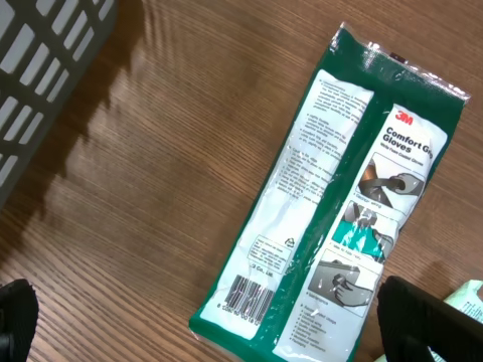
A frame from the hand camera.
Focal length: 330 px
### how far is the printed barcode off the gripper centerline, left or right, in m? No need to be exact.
Right 0.03 m

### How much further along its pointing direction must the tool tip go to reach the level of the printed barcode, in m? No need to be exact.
~0.13 m

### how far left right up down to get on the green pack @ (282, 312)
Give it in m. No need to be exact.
Right 0.06 m, down 0.14 m

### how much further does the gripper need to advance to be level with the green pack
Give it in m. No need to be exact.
~0.13 m

